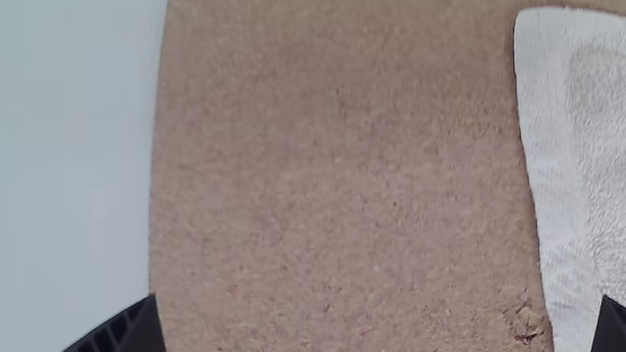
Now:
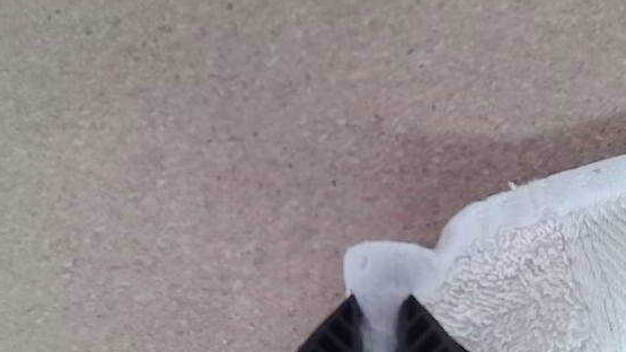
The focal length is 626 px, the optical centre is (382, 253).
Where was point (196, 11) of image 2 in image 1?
out of view
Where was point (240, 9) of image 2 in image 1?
out of view
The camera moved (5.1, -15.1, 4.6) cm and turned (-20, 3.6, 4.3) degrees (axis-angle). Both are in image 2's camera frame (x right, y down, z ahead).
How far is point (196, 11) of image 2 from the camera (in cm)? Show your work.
In image 1: out of view, so can't triangulate
Depth by eye ≈ 12.2 cm
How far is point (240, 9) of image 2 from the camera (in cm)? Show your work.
In image 1: out of view, so can't triangulate
Depth by eye ≈ 12.3 cm
